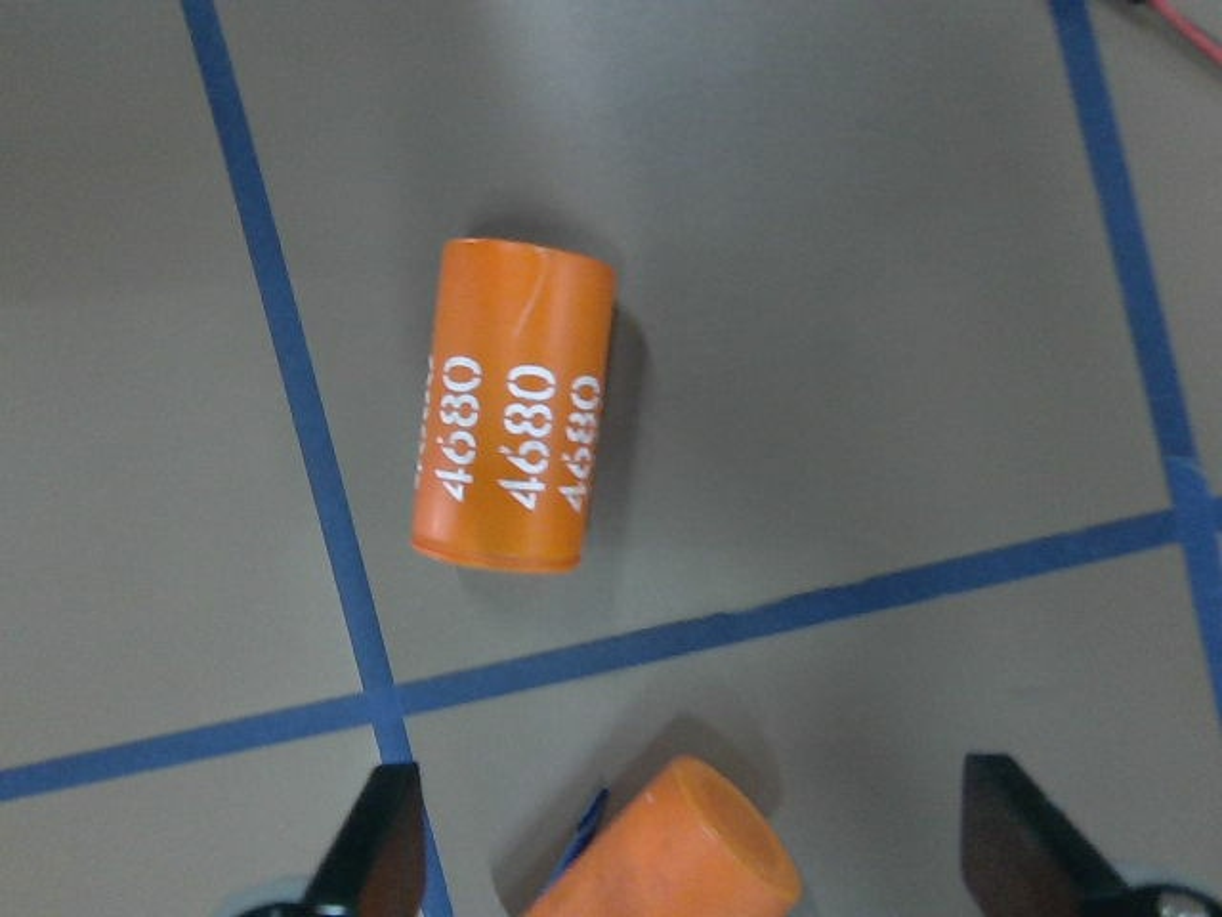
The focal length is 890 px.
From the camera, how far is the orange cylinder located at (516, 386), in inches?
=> Roughly 9 in.
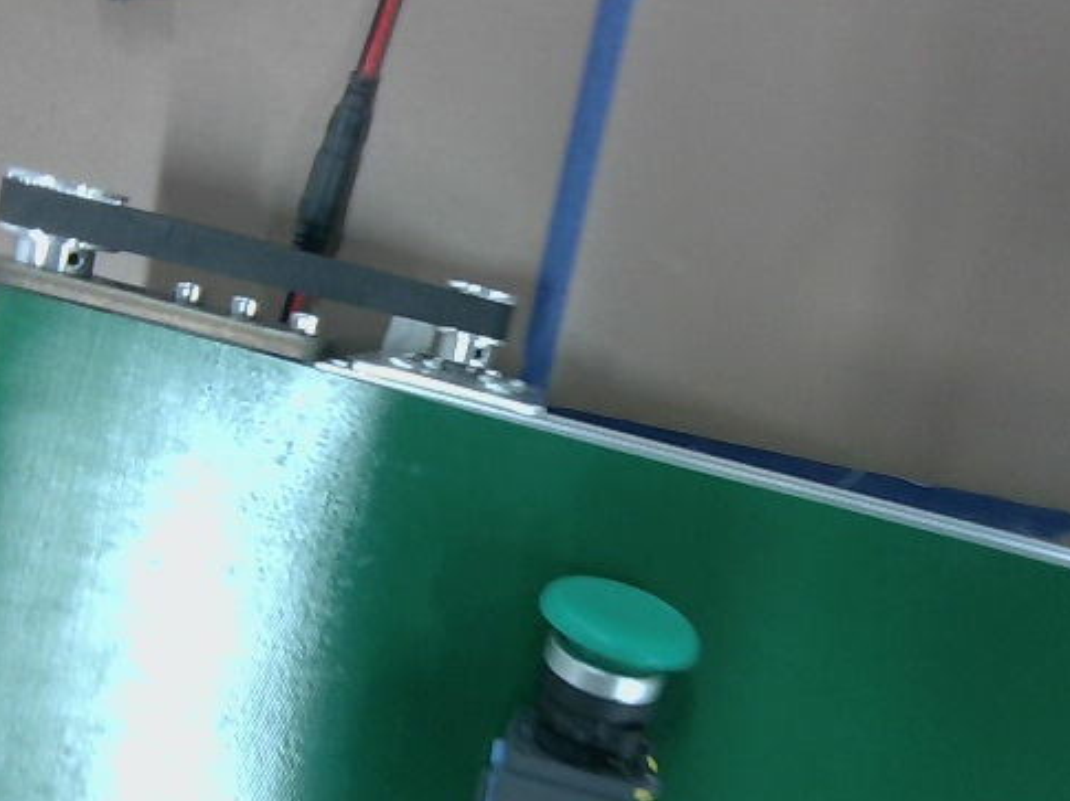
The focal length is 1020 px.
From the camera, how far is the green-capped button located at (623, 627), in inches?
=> Roughly 10 in.
